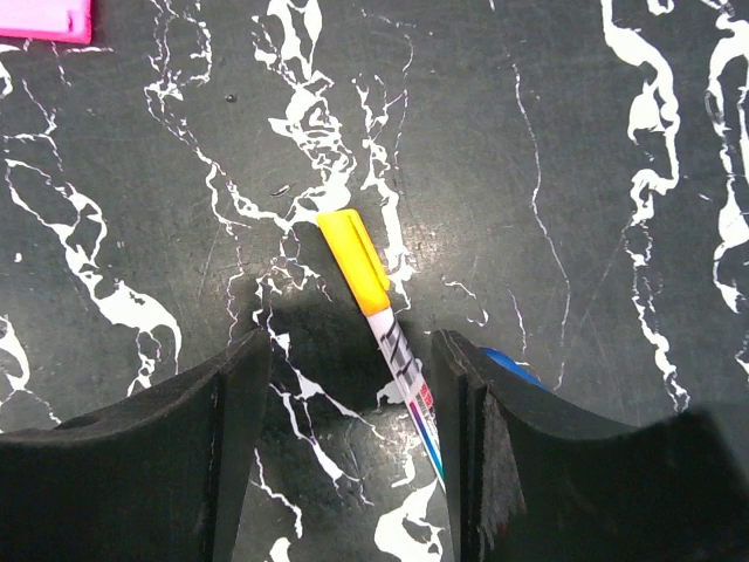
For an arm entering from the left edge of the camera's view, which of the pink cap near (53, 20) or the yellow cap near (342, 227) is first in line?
the pink cap
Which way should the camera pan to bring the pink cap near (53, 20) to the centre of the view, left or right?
left
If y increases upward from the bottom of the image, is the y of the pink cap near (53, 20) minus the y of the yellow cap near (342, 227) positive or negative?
positive
